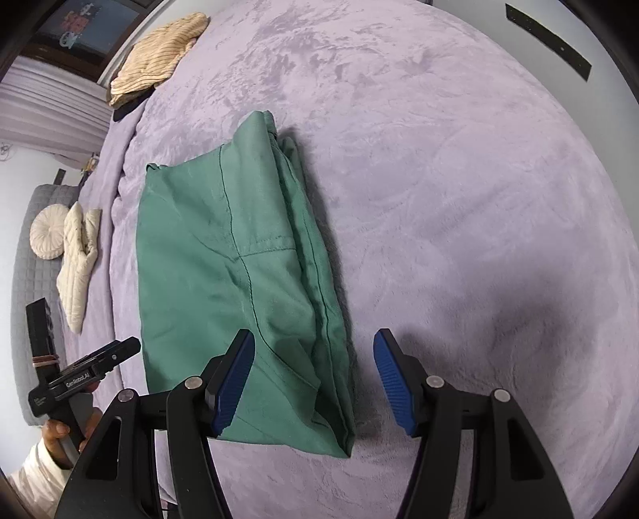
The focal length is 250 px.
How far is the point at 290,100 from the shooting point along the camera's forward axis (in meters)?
0.221

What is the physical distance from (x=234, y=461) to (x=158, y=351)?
14.5 centimetres

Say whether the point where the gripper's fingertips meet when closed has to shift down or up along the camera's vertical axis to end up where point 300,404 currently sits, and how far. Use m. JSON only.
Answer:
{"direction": "down", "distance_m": 0.044}

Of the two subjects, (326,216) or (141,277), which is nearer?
(326,216)

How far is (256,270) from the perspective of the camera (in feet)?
0.572

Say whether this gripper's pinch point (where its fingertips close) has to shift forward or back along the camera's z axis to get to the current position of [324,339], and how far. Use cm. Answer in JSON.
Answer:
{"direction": "forward", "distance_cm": 2.8}

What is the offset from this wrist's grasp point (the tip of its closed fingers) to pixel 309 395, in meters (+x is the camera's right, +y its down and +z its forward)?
(-0.003, 0.039, 0.010)

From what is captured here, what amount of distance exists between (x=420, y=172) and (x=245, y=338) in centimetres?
14.5

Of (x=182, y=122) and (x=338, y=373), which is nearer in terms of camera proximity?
(x=338, y=373)

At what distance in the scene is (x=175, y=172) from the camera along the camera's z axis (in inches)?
9.58

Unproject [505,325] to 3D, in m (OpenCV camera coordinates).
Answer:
(0.110, 0.030, 0.106)

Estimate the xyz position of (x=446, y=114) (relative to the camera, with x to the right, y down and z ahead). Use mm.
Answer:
(96, -114, 131)

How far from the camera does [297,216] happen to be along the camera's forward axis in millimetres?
176

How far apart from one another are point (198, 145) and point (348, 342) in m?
0.317

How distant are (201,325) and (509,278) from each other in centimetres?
23.0

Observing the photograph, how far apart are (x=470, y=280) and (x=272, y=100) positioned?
275 mm

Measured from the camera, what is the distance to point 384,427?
0.450 feet

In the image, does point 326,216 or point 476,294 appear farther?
point 326,216

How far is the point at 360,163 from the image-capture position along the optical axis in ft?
0.553

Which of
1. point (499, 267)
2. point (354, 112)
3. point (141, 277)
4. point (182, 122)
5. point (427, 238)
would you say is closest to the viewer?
point (499, 267)

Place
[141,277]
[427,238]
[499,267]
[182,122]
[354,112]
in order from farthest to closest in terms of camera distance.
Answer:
[182,122] → [141,277] → [354,112] → [427,238] → [499,267]

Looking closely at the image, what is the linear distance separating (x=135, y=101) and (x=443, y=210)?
3.749 ft

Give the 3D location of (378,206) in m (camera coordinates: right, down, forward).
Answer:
(0.045, -0.045, 0.159)

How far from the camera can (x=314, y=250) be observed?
169mm

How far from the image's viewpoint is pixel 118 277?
423mm

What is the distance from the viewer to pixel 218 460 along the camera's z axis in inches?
8.08

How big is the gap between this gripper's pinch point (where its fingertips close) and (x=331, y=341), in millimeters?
30
